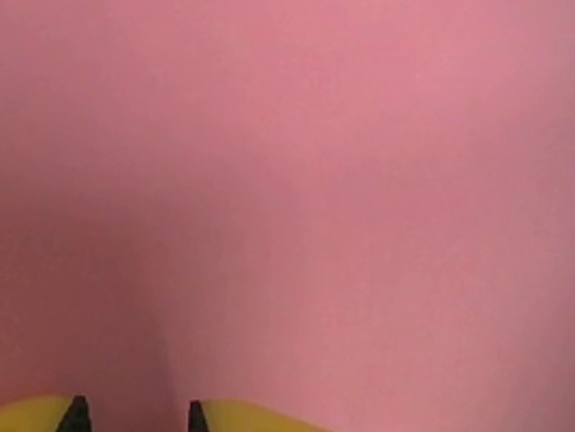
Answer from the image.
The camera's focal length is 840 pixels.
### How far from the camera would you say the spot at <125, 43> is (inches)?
I'd say 3.6 in.

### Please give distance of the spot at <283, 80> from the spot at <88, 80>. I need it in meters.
Around 0.025 m, point to point.

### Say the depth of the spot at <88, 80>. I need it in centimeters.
It's 8.9 cm away.

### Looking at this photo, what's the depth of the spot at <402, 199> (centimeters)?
Approximately 11.5 cm.

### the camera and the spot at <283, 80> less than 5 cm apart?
no

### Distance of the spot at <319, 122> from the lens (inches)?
Estimated at 4.2 in.

